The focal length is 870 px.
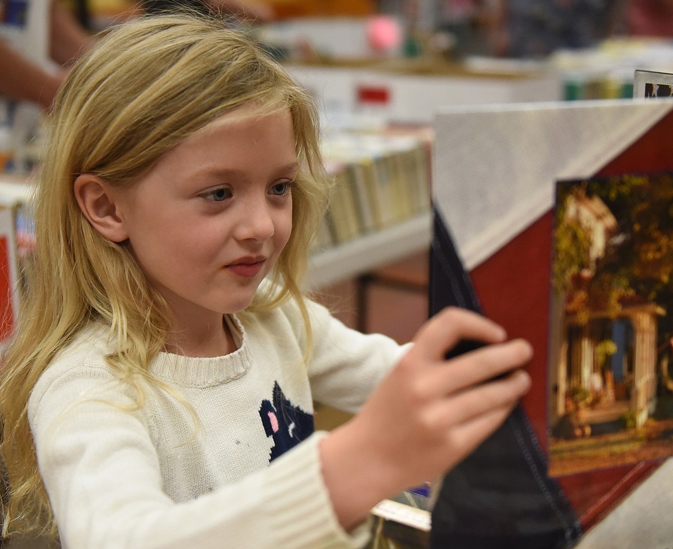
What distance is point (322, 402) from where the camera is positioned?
1197mm

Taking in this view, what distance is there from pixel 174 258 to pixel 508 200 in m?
0.36

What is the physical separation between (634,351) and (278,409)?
443 mm

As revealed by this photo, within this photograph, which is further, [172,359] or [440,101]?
[440,101]

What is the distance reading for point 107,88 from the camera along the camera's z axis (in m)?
0.89

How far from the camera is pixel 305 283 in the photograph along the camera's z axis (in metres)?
1.37

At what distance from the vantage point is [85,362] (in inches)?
33.5

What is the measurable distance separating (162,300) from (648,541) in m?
0.54

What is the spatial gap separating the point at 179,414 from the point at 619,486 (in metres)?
0.44

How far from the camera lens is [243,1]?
4.66 meters

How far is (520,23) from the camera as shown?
506cm

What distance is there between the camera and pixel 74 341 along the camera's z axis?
0.90m

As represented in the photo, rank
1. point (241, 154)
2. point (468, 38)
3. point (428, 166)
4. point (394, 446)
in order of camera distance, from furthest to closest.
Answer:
point (468, 38) > point (428, 166) > point (241, 154) > point (394, 446)

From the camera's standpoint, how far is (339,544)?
64 cm

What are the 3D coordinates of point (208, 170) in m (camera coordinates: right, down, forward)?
(-0.12, -0.10, 0.83)

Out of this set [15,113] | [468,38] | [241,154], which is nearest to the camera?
[241,154]

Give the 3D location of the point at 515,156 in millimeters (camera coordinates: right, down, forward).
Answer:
(135, -89, 655)

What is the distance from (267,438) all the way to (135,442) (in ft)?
0.80

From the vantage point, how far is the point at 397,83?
10.9ft

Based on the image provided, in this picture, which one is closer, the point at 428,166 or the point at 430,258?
the point at 430,258

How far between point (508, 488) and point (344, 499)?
0.47 ft

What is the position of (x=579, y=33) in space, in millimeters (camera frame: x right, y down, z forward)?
(1406, -1397, 5024)

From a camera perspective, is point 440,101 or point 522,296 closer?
point 522,296
